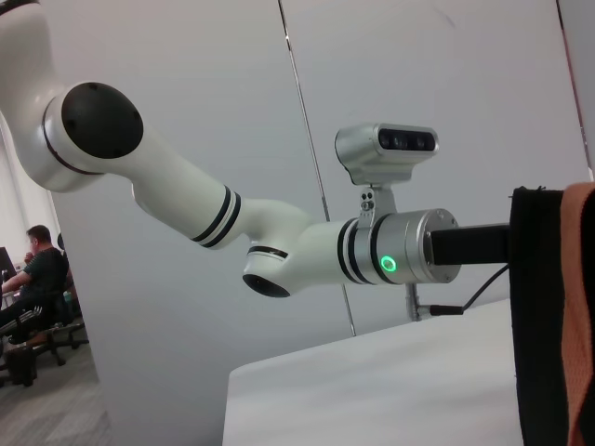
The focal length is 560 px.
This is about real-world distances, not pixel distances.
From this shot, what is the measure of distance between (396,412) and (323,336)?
0.290 metres

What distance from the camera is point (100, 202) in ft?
2.720

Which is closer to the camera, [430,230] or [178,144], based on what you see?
[430,230]

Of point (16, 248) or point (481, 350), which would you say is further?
point (16, 248)

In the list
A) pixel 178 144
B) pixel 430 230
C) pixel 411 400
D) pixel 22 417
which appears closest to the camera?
pixel 430 230

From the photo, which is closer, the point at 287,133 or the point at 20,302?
the point at 287,133

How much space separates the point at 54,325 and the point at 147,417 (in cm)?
385.9

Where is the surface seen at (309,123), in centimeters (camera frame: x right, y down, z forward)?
(0.8, -15.2, 84.2)

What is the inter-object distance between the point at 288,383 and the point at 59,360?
3.883 metres

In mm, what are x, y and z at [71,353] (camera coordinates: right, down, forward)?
(-1755, 975, 4287)

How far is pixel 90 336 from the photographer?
2.764 feet

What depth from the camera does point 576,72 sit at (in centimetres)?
86.3

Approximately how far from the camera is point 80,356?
411.6 cm

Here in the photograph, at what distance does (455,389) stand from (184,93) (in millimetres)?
543

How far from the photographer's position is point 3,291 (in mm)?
4118

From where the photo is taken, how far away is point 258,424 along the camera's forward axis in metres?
0.638

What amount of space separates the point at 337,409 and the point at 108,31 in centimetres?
60.0

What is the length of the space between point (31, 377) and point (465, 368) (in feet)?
12.980

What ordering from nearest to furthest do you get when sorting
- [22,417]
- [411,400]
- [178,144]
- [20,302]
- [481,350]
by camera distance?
[411,400], [481,350], [178,144], [22,417], [20,302]

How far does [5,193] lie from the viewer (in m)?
4.640

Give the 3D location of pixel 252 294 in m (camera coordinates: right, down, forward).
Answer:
(-0.078, 0.106, 0.858)

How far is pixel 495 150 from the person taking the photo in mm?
872

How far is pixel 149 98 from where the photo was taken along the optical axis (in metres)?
0.819
